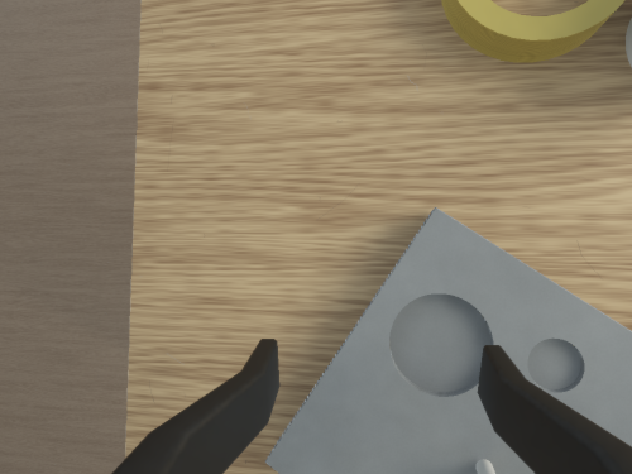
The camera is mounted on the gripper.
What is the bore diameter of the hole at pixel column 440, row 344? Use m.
0.054 m
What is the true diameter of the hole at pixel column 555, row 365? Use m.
0.027 m
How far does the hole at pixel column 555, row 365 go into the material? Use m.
0.004 m
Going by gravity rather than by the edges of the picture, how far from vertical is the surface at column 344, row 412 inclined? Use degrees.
90°
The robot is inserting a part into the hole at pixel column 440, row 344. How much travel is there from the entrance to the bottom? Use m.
0.006 m
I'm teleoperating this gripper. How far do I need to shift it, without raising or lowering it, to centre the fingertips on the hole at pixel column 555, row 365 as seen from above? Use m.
0.086 m
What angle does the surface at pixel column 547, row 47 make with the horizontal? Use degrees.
90°
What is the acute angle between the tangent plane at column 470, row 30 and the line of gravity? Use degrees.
0°
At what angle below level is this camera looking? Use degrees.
77°
